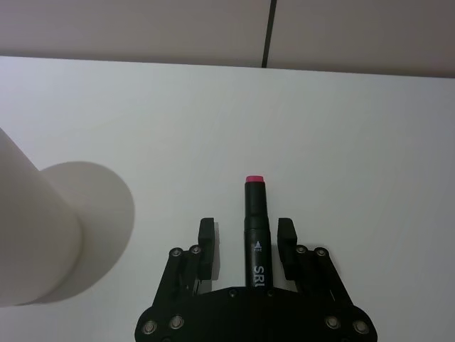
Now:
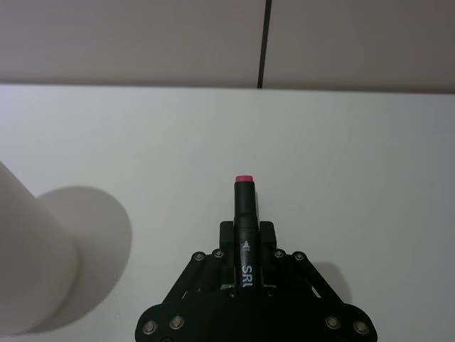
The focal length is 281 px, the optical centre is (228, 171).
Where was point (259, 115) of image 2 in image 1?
[264, 95]
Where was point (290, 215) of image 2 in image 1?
[292, 195]
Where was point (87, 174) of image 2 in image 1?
[89, 151]
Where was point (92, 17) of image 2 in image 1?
out of view
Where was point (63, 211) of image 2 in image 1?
[66, 187]
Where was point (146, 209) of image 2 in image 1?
[149, 186]
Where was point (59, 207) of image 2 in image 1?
[61, 183]
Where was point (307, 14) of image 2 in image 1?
out of view
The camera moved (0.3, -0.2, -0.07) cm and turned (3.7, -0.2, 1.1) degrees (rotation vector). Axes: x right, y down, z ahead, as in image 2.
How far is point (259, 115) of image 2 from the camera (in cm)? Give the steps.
In image 1: (264, 95)
Lens distortion: small
Without the rotation = (264, 95) rotated by (-3.7, 0.2, -1.1) degrees = (263, 113)
Parallax in x = 263 - 259 = 4 px, too small to triangulate
Depth ≈ 25.4 cm
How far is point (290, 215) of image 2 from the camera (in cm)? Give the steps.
In image 1: (292, 195)
Lens distortion: small
Without the rotation = (292, 195) rotated by (-3.7, 0.2, -1.1) degrees = (294, 212)
Parallax in x = 294 - 290 = 4 px, too small to triangulate
Depth ≈ 20.0 cm
